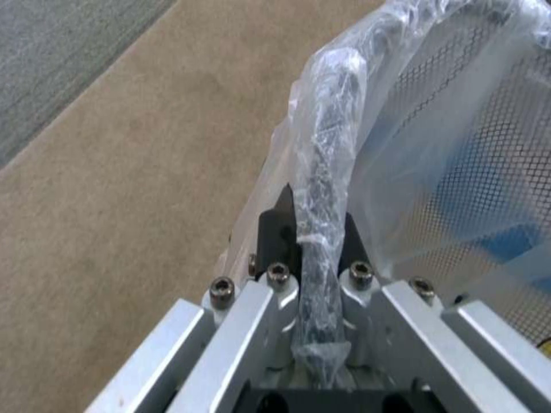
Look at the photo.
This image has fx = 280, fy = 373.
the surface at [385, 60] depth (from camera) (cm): 12
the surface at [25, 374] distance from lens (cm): 35
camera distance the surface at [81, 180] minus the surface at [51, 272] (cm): 6
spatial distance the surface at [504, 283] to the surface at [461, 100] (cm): 11
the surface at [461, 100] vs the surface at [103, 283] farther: surface at [103, 283]
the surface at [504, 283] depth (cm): 20
